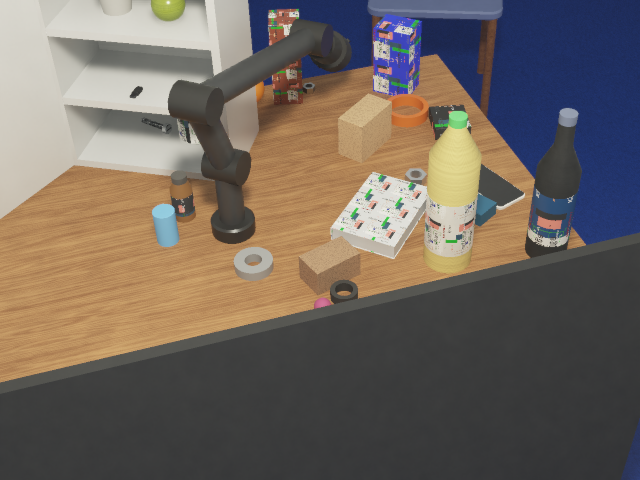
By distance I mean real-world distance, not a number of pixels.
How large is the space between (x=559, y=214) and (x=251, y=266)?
55.4cm

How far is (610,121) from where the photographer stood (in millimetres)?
3356

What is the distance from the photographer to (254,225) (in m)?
1.79

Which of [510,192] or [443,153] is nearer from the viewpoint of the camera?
[443,153]

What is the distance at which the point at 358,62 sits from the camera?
3712mm

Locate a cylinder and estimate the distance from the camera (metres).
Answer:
(165,225), 1.750 metres

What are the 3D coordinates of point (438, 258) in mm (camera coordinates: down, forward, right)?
(33, 1692, 213)

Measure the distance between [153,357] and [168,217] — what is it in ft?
1.72

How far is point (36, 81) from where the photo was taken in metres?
1.81

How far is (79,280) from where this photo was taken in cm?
172.3

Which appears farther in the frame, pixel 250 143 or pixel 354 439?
pixel 250 143

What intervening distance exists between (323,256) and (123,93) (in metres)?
0.55

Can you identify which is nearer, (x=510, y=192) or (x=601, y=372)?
(x=601, y=372)

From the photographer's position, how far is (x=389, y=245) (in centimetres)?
172.5

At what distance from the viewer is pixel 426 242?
1.70 m

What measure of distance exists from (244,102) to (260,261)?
376mm

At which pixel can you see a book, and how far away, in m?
(381, 215), 1.789 m

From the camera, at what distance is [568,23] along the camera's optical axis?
12.788 ft

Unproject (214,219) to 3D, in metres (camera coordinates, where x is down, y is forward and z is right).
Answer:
(-0.039, 1.788, -0.200)
